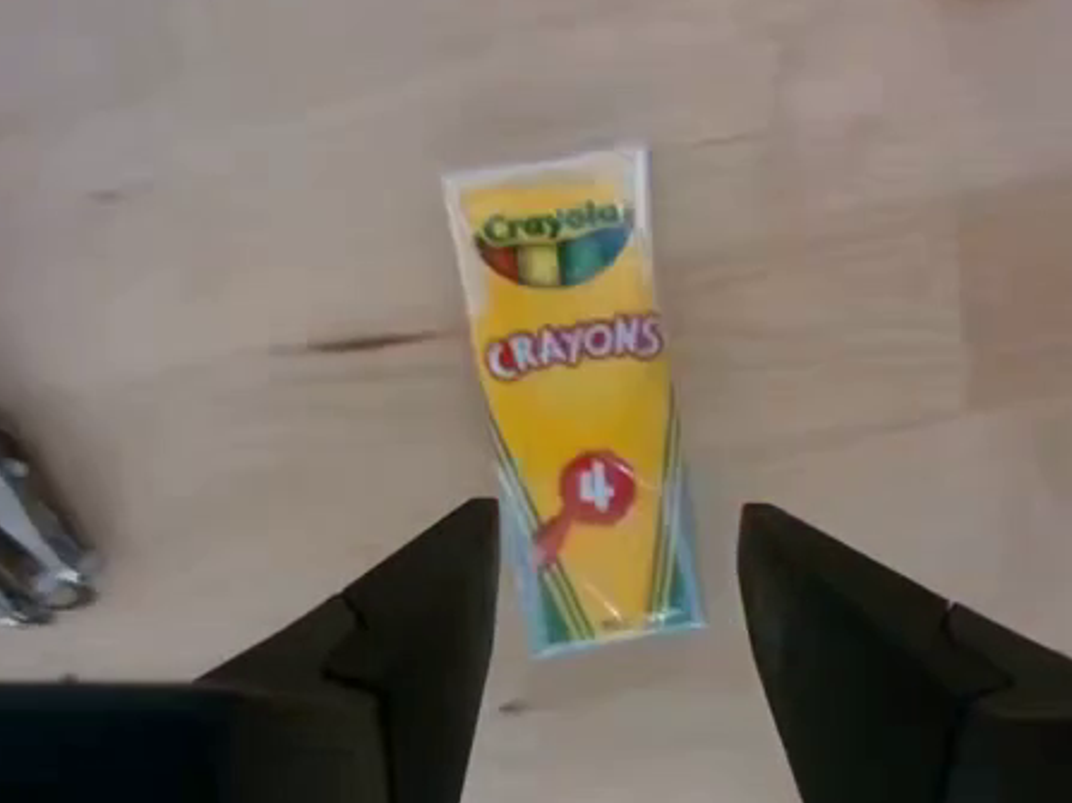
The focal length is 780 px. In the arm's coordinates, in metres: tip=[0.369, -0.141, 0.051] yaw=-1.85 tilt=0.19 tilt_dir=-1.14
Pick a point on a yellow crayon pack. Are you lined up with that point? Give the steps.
Yellow crayon pack: at (574, 403)
Going straight down, the gripper lands at: (569, 453)
Offset right in the picture ≈ 0.001 m
Offset up in the picture ≈ 0.010 m
Picture right, in the arm's axes = (cos(yaw), sin(yaw)) = (cos(-1.85), sin(-1.85)) = (-0.276, -0.961)
Picture up, in the arm's axes = (-sin(yaw), cos(yaw)) = (0.961, -0.276)
Move = offset right × picture right + offset up × picture up = 0.001 × (-0.276, -0.961) + 0.010 × (0.961, -0.276) = (0.009, -0.004) m
New position = tip + move = (0.369, -0.141) + (0.009, -0.004) = (0.378, -0.145) m
Distance to move = √(0.009² + (-0.004)²) = 0.010 m
Lined up (within 0.02 m)? 0.010 < 0.02, so yes
